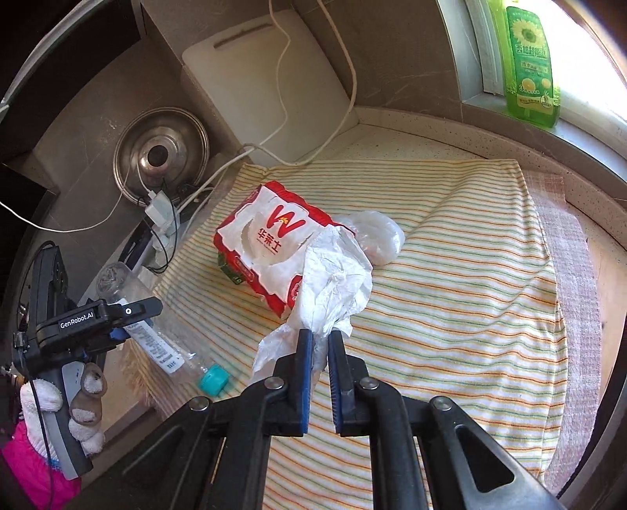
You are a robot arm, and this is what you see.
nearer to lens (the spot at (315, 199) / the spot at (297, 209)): The spot at (297, 209).
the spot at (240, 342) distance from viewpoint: 25 cm.
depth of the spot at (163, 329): 21 cm.
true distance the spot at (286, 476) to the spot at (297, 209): 25 cm.
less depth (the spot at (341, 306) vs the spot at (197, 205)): The spot at (341, 306).
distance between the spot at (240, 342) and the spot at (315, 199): 23 cm.
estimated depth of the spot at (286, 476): 14 cm.
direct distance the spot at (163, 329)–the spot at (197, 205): 42 cm.
